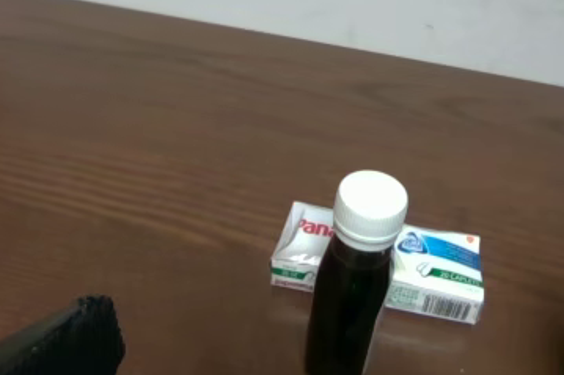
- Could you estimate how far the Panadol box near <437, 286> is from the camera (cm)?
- 28.1 centimeters
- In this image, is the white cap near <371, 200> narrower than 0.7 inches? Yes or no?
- no
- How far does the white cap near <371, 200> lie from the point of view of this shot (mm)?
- 209 millimeters
